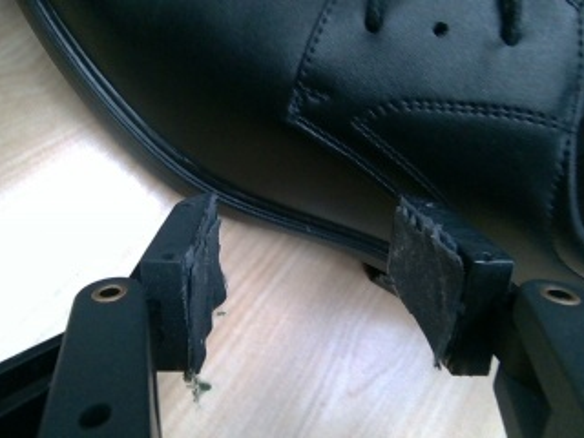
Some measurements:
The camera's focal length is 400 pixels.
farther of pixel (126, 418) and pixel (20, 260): pixel (20, 260)
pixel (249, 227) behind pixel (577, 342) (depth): 102 millimetres
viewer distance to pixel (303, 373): 155 millimetres
